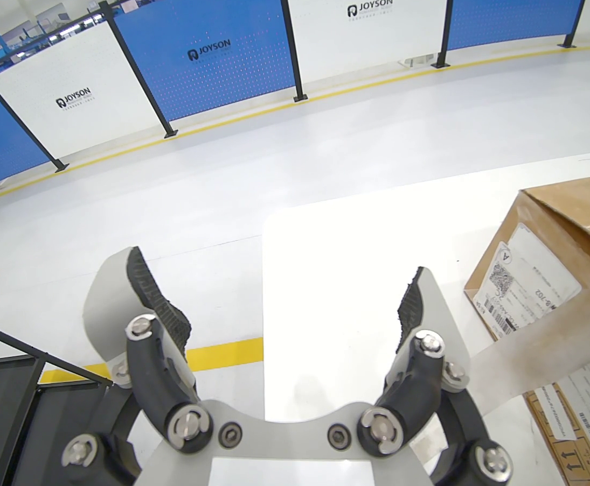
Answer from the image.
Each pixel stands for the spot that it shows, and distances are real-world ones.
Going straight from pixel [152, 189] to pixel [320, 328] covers 2.16 meters.
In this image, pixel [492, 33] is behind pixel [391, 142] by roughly 0.54 meters.
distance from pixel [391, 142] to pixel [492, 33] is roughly 1.86 meters
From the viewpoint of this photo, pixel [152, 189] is 2.05 meters away.
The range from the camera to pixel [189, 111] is 2.62 meters.
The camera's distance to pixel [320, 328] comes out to 0.35 meters.
